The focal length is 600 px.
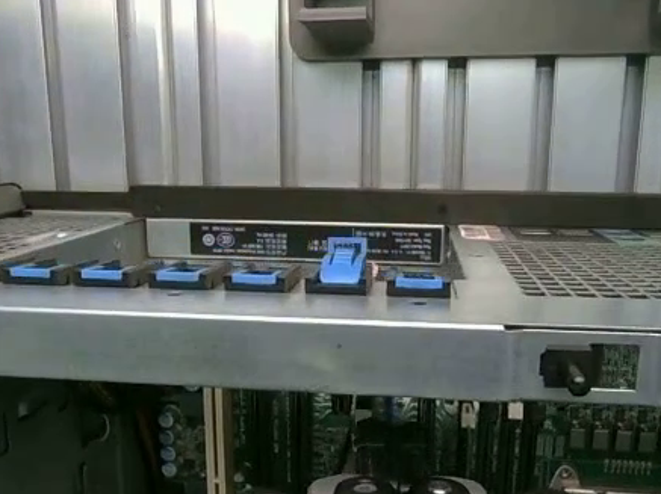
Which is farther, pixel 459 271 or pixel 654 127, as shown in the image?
pixel 654 127

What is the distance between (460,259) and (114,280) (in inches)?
4.22

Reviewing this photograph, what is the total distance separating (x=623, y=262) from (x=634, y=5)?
135 mm

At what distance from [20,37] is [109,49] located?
4.8cm

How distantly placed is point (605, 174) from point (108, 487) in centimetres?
27.3

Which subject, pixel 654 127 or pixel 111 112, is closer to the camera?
pixel 654 127

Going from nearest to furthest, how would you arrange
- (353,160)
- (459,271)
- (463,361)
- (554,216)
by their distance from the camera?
(463,361) → (459,271) → (554,216) → (353,160)

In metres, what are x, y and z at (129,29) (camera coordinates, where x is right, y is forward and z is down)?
(-0.098, 0.297, -0.107)

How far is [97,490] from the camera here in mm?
267

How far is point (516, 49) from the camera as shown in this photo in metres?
0.27

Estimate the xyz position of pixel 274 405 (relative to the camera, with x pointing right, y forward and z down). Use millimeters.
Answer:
(-28, 298, 80)

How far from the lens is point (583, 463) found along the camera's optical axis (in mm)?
279

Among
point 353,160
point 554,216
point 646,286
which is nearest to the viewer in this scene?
point 646,286

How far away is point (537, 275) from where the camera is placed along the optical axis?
17.0 centimetres

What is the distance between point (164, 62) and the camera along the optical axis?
29.6 cm

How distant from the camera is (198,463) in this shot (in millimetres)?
310

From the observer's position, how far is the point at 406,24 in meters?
0.27

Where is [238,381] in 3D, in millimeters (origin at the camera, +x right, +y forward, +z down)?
(-20, 133, 30)

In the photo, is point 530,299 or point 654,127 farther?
point 654,127

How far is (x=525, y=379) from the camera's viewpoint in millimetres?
124

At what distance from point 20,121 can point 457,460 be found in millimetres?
280

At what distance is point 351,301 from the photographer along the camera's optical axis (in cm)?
14.3

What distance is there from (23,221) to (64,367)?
18.1 cm
